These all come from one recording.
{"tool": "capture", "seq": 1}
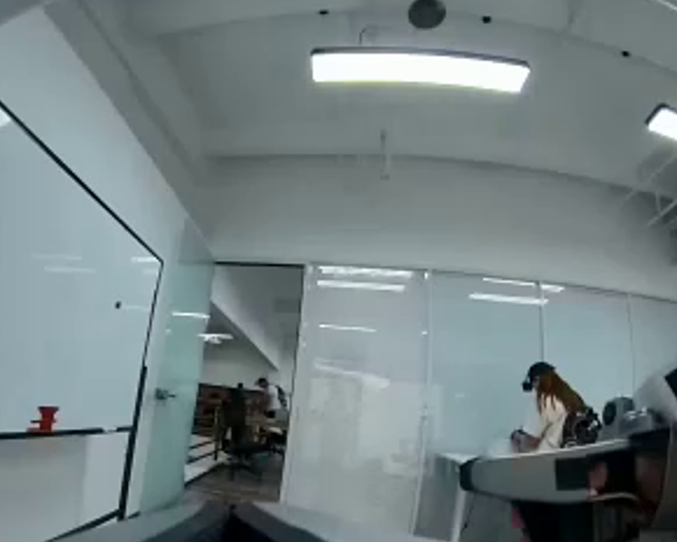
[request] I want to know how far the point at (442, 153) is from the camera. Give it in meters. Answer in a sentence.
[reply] The camera is separated from the point at (442, 153) by 3.40 m.
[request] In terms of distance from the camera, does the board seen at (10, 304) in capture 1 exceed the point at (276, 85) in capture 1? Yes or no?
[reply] No.
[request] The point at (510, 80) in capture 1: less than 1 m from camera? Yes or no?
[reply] No.
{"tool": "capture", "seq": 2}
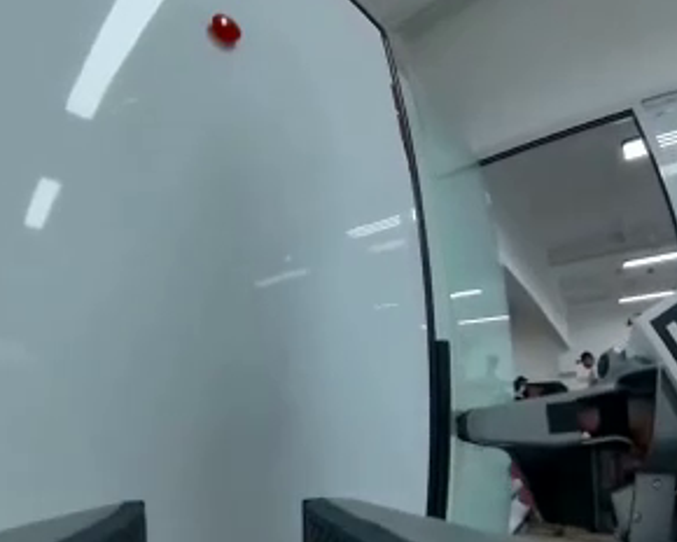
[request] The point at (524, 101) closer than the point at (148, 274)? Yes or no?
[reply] No.
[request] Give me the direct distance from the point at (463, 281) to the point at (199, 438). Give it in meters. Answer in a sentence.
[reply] The distance of the point at (463, 281) from the point at (199, 438) is about 1.23 m.
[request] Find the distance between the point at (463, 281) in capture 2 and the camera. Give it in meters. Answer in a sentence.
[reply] The point at (463, 281) in capture 2 is at a depth of 1.29 m.
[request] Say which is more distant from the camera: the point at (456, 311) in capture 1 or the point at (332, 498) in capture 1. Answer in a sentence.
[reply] Given the point at (456, 311) in capture 1 and the point at (332, 498) in capture 1, the farther one from the lens is the point at (456, 311) in capture 1.
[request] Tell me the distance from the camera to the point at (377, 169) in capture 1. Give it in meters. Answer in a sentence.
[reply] The point at (377, 169) in capture 1 has a depth from the camera of 3.69 m.
